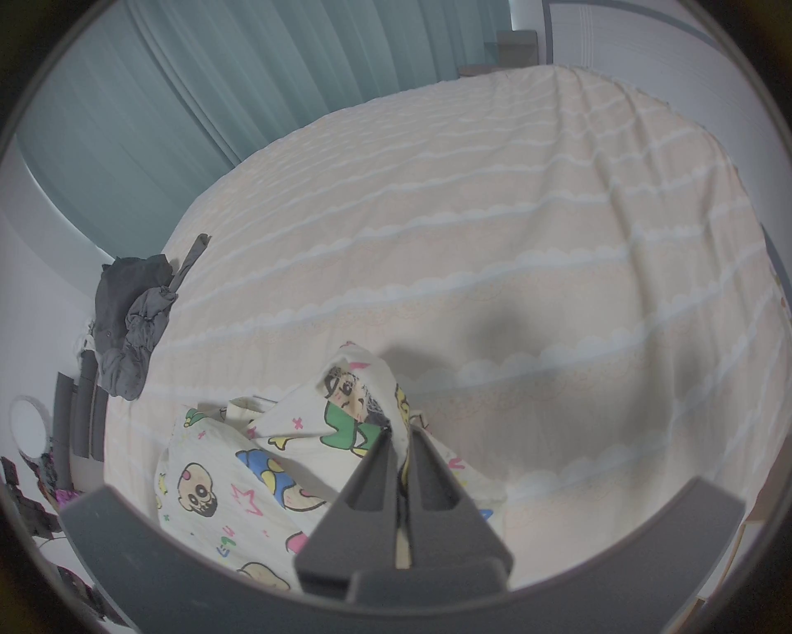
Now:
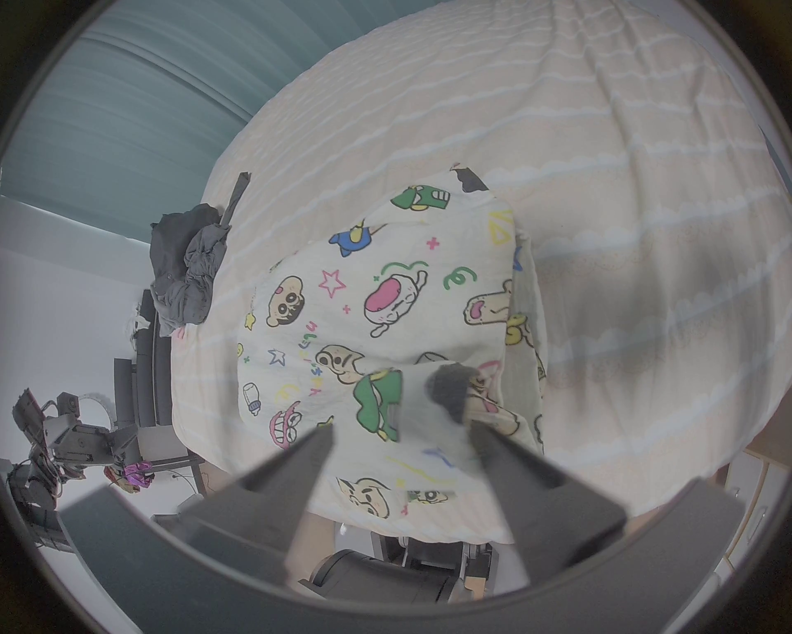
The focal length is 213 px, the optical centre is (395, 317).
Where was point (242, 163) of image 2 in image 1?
[209, 218]
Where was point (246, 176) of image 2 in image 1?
[204, 240]
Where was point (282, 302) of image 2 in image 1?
[192, 493]
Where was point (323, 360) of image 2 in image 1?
[245, 577]
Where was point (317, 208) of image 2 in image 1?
[251, 335]
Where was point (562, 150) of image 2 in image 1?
[573, 328]
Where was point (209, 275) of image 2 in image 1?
[146, 348]
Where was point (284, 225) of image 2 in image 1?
[217, 337]
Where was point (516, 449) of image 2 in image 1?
on the gripper
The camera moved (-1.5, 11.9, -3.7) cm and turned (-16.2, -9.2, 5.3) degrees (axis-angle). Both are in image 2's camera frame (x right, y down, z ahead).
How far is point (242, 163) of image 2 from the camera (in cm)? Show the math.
In image 1: (209, 218)
Lens distortion: too large to triangulate
Depth by eye ≈ 51.7 cm
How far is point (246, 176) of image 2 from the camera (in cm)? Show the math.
In image 1: (204, 240)
Lens distortion: too large to triangulate
Depth by eye ≈ 43.2 cm
